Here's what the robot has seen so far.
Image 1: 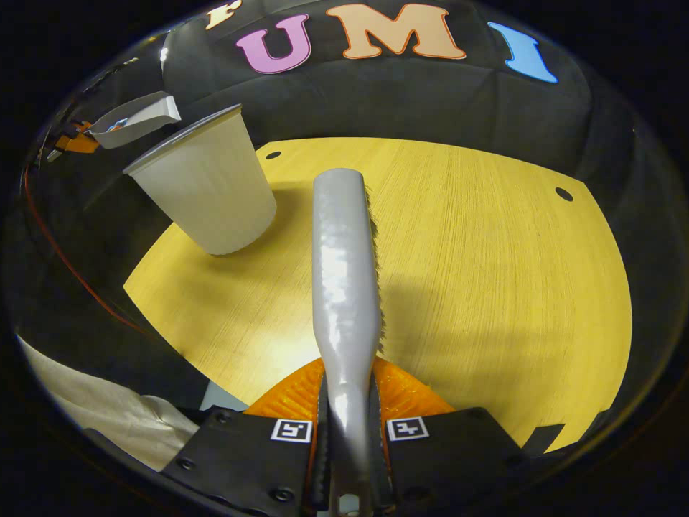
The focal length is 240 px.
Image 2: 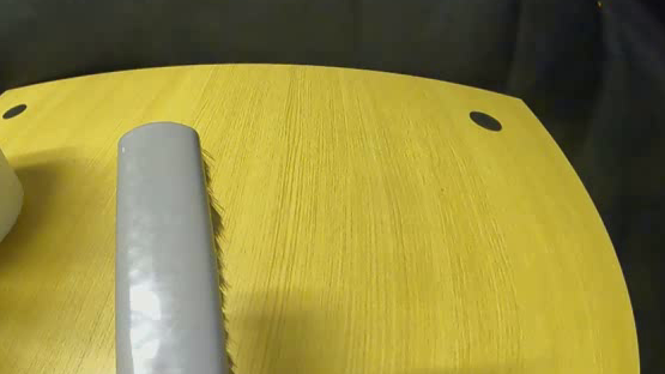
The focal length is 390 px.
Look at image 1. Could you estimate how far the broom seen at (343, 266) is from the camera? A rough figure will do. The camera is 11 centimeters from the broom seen at (343, 266).
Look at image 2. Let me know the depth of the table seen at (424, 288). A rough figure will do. Estimated at 28 centimeters.
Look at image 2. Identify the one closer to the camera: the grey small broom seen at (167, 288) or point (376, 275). It's the grey small broom seen at (167, 288).
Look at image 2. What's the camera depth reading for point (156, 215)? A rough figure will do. Looks like 11 centimeters.
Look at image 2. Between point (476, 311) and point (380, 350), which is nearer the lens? Looks like point (380, 350).
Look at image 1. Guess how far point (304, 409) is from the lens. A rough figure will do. About 8 centimeters.
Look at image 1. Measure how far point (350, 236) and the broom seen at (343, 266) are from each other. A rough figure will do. Somewhere around 2 centimeters.
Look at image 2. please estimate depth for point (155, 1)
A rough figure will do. Maybe 43 centimeters.
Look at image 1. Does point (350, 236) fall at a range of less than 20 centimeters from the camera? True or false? true
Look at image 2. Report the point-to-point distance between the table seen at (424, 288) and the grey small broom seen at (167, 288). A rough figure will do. About 22 centimeters apart.
